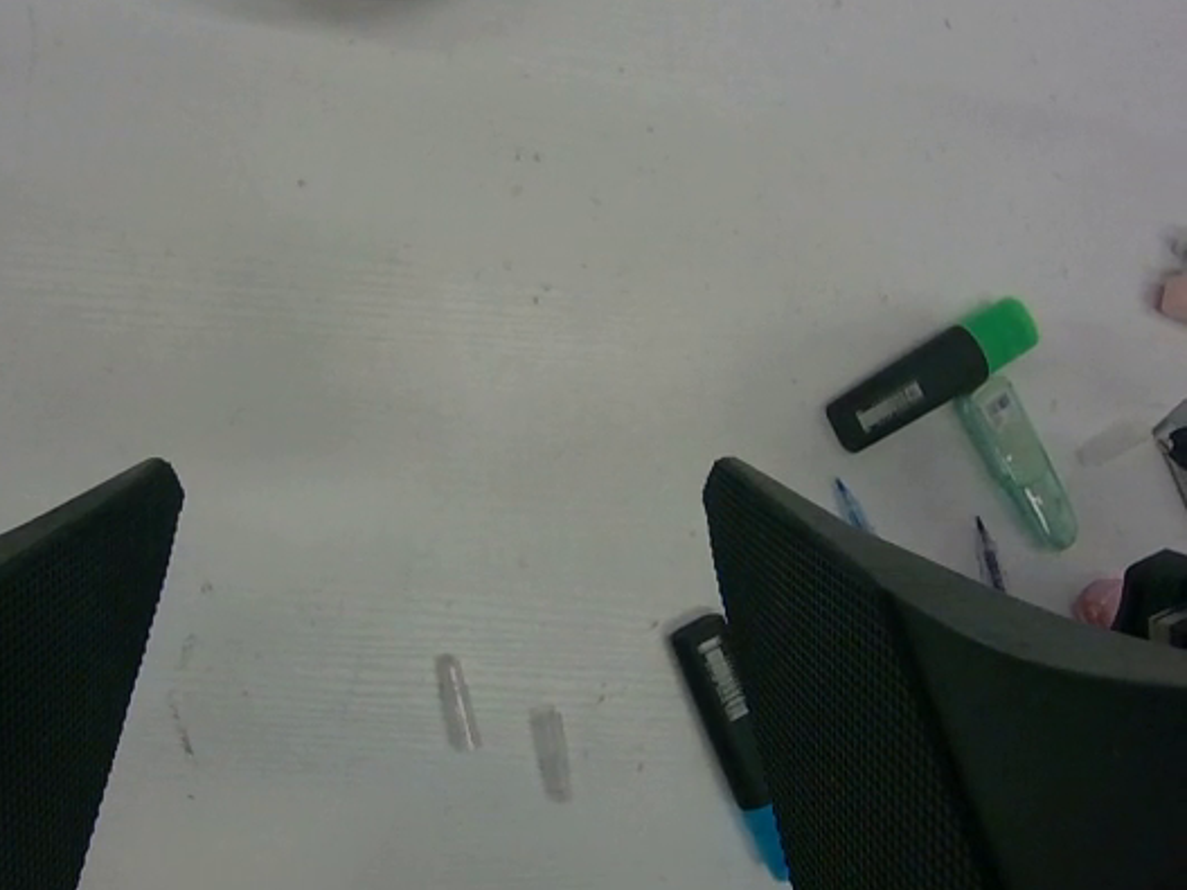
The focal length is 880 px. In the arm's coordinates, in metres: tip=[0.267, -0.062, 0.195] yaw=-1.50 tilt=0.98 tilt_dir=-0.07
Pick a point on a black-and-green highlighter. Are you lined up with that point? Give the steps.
Black-and-green highlighter: pixel (929, 381)
Going straight down, the gripper lands at: (344, 495)
Gap right in the image ≈ 0.246 m
Gap up in the image ≈ 0.049 m
Image right, in the arm's axes = (cos(yaw), sin(yaw)) = (cos(-1.50), sin(-1.50)) = (0.071, -0.997)
Image up, in the arm's axes = (-sin(yaw), cos(yaw)) = (0.997, 0.071)
Move = gap right · image right + gap up · image up = 0.246 · (0.071, -0.997) + 0.049 · (0.997, 0.071) = (0.066, -0.242) m
New position = tip + move = (0.267, -0.062) + (0.066, -0.242) = (0.333, -0.304) m
Distance to move = √(0.066² + (-0.242)²) = 0.251 m
Lined up (within 0.02 m)? 0.251 ≥ 0.02, so no
